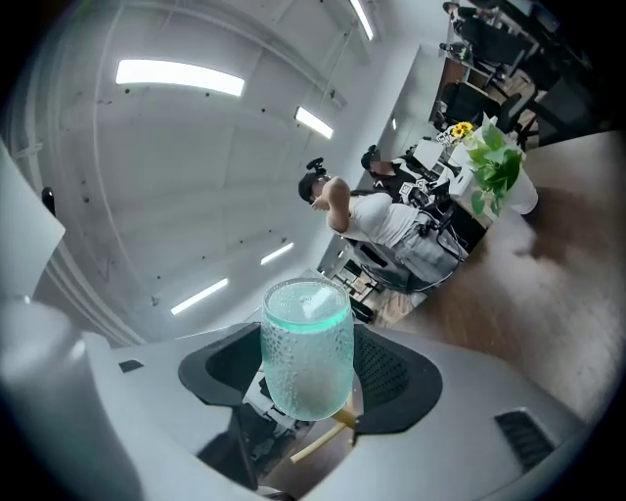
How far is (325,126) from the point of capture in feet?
7.33

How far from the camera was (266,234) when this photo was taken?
14.342ft

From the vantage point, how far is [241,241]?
364.5 centimetres

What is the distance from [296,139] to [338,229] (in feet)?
11.34

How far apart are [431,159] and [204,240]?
142.67 inches

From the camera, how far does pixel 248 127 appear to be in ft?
6.57

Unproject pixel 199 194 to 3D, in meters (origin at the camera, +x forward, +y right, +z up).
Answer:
(2.075, -1.892, 0.973)

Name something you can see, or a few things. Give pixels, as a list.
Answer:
- bare wooden peg (322, 439)

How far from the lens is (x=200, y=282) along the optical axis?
293.5cm

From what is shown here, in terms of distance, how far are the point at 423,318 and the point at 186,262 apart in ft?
12.02

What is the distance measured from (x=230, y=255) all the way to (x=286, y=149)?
2921 millimetres

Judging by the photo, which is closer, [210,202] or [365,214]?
[365,214]

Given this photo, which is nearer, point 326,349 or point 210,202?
point 326,349

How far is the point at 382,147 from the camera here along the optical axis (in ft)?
11.15

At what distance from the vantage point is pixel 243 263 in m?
3.95

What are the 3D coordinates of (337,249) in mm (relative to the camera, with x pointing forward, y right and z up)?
(5149, 980, 78)

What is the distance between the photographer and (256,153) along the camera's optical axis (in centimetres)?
248.7

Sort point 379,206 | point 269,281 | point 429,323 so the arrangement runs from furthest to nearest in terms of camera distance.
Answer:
point 269,281
point 379,206
point 429,323
